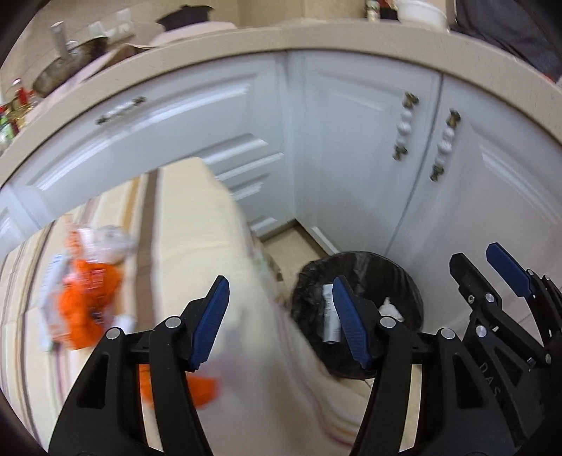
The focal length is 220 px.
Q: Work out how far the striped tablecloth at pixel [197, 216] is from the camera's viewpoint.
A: Depth: 23.6 cm.
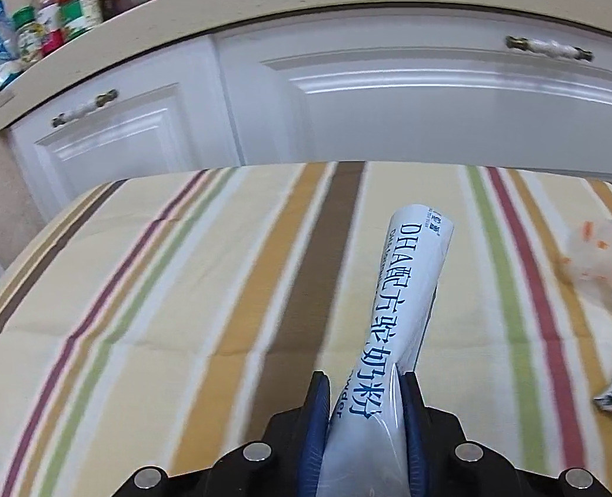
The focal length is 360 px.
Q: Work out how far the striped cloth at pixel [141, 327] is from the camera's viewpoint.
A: Depth: 22.7 cm.
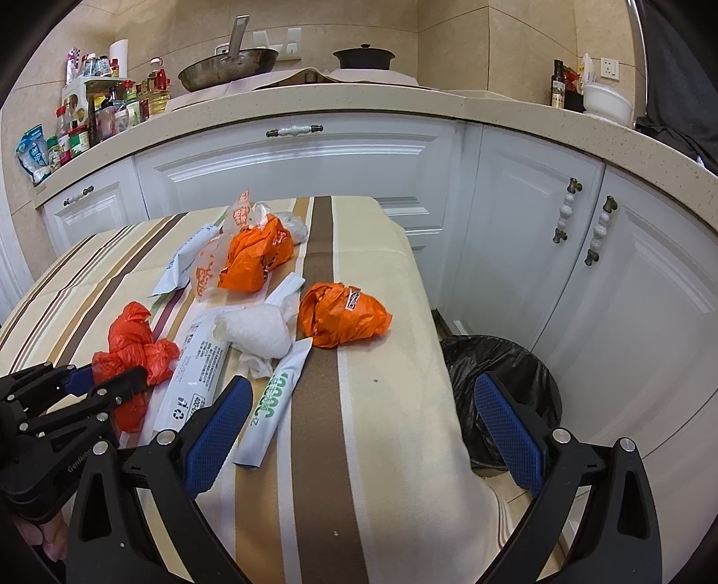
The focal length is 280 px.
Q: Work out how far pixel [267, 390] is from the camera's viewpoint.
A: Depth: 15.3 cm.
